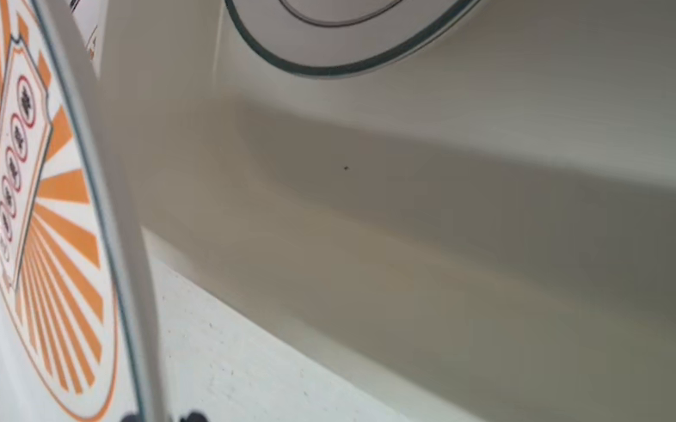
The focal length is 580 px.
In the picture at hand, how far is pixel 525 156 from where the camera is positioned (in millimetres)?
248

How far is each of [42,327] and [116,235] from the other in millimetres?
93

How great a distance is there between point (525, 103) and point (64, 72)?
0.210 metres

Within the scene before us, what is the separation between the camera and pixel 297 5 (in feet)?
0.963

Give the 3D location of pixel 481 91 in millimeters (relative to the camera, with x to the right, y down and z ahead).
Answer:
(54, -47, 258)

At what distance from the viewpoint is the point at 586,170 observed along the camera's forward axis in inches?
9.33

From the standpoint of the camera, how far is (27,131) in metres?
0.120

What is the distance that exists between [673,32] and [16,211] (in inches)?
8.40

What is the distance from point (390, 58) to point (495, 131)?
48 millimetres

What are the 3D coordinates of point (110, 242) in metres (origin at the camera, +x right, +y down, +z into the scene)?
(-0.028, 0.004, 0.068)

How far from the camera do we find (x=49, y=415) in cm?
14.8

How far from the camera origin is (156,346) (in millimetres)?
72

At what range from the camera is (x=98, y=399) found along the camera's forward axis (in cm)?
12.6

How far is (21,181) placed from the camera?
5.16 inches

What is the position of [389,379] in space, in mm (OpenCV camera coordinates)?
(11, 41, 176)

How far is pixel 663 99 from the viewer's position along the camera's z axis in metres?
0.224
